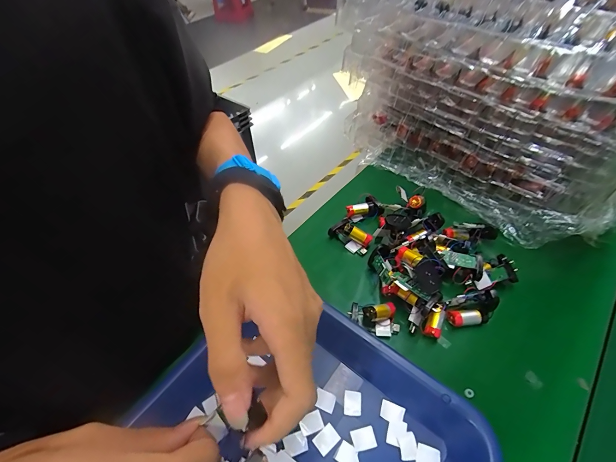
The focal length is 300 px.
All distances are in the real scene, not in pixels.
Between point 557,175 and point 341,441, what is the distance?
33.8 cm

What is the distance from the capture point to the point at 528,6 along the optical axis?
306 millimetres

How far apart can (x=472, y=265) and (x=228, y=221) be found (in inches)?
10.45

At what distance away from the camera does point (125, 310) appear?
11.07 inches

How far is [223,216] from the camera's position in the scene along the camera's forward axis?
0.21m

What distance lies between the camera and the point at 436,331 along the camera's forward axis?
297mm

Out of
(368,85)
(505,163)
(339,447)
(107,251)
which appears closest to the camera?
(339,447)

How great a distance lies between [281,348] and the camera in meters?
0.16

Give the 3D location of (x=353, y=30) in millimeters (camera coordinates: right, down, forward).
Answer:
(52, -227, 337)

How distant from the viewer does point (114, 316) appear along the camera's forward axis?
0.908ft

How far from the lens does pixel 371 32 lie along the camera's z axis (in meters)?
0.33

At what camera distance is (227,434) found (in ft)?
0.58

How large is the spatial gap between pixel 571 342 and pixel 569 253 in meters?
0.13

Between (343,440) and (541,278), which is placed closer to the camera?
(343,440)

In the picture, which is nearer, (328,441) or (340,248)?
(328,441)

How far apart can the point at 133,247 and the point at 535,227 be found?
1.464 ft

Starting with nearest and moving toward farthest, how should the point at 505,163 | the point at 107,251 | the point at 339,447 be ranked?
the point at 339,447 → the point at 107,251 → the point at 505,163

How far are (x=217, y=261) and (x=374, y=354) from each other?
0.18 meters

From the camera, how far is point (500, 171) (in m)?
0.39

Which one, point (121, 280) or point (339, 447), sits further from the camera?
point (121, 280)

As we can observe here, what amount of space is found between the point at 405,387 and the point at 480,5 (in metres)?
0.41

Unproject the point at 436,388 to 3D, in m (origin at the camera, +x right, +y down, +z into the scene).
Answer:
(0.109, 0.133, 0.251)

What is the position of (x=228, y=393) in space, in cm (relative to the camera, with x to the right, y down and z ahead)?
(-4.1, 8.5, 15.4)
